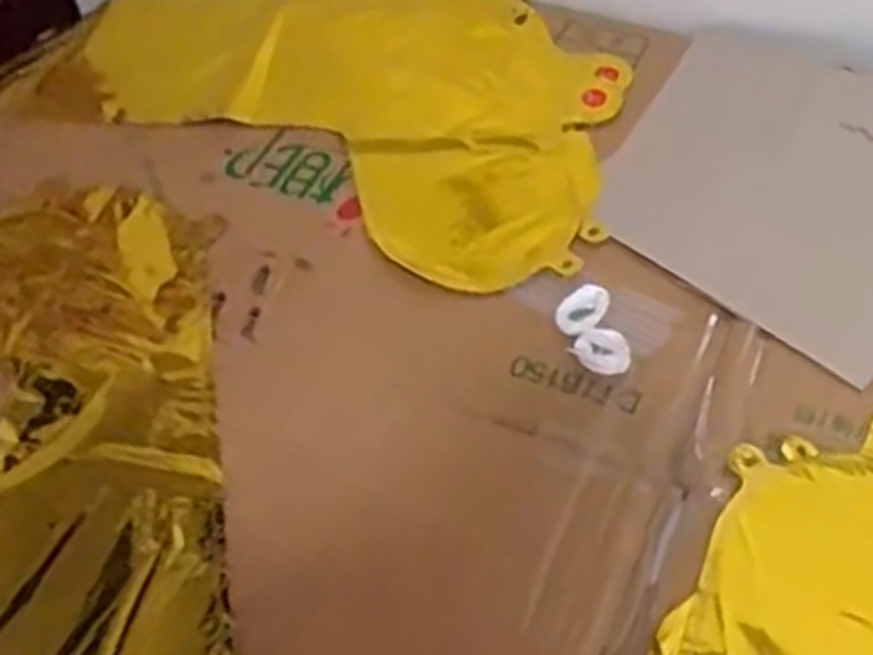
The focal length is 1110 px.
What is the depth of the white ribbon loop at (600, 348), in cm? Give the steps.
Edge pixels: (569, 349), (631, 350)
Physical size: about 2.9 cm
Size in the image = sqrt((631 - 569)^2 + (350 - 349)^2) = 62 px
Distance = focal length * physical size / size in the image = 1110 * 2.9 / 62 = 51.9 cm
